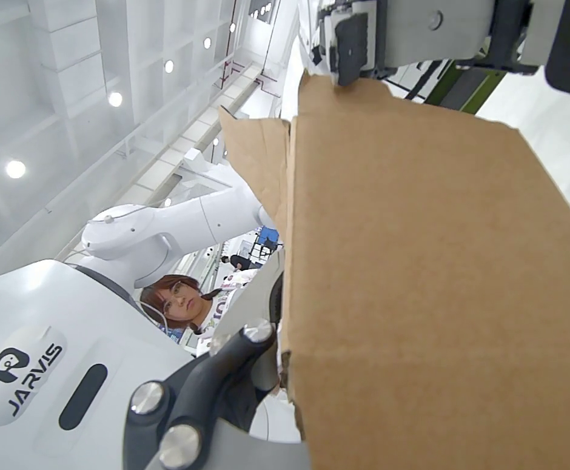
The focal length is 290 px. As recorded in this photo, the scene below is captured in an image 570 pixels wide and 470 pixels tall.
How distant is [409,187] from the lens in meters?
0.081

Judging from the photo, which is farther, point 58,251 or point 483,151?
point 58,251

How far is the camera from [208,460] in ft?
0.179

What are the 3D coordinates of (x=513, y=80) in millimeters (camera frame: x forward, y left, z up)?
(389, -336, 230)

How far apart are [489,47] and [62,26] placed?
5.075 metres

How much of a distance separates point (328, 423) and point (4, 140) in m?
5.083

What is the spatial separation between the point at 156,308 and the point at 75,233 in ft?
15.511

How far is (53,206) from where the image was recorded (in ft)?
13.861

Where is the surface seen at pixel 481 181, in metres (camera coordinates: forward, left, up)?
(0.082, -0.059, 0.017)

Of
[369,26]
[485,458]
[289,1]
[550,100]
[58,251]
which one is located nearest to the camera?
[485,458]

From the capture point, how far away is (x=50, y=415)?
0.916 feet

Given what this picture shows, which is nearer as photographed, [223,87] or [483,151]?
[483,151]

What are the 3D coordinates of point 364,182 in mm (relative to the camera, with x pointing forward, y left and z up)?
(83, -23, 16)

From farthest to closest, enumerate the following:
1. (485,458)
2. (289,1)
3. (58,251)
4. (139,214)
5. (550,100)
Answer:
(289,1) > (58,251) > (139,214) > (550,100) > (485,458)

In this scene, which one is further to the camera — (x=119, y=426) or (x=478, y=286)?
(x=119, y=426)

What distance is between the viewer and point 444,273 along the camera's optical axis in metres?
0.063

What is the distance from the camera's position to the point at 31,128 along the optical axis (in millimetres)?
3780

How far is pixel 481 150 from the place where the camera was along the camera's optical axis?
9.0 cm

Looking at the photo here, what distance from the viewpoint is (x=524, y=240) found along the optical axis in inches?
2.68

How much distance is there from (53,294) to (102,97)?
205.06 inches

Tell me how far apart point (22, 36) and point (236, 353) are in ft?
16.393

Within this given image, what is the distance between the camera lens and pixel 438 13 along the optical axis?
0.136m

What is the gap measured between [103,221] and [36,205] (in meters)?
4.956
